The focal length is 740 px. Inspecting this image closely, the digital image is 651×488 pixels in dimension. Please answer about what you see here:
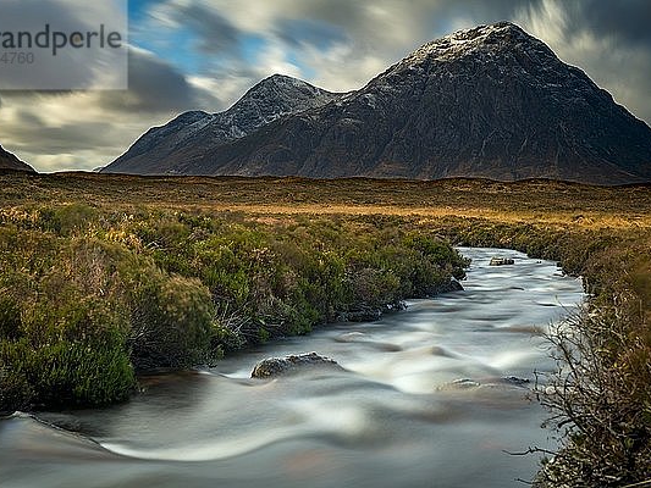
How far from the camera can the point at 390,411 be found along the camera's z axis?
1071 centimetres

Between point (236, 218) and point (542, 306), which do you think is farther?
point (236, 218)

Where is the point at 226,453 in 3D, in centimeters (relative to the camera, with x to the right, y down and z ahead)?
(-120, 253, 895)

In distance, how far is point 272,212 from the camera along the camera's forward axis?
60.4 metres

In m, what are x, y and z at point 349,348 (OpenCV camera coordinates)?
(0.49, 2.09, 14.86)

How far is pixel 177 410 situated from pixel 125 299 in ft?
8.27

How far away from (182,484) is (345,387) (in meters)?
4.47

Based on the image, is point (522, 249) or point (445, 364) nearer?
point (445, 364)

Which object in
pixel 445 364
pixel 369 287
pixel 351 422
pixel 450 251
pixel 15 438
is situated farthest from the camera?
pixel 450 251

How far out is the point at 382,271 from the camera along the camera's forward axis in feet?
67.8

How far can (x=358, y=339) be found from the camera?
1571cm

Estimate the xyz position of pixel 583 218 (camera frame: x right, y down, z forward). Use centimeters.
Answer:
(1965, -191, 5704)

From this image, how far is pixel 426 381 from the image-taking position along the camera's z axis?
41.2 feet

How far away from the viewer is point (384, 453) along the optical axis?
8.93 metres

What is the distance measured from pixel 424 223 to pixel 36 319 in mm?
46510

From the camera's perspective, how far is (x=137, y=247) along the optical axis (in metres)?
15.1

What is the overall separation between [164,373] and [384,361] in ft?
13.8

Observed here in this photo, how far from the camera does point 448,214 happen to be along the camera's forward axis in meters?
70.1

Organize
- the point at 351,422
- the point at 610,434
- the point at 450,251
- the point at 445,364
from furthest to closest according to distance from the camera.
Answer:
the point at 450,251
the point at 445,364
the point at 351,422
the point at 610,434

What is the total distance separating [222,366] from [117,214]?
9667 mm

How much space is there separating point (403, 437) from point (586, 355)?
351cm

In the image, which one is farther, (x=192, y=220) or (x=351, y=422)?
(x=192, y=220)

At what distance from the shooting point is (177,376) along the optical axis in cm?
1196
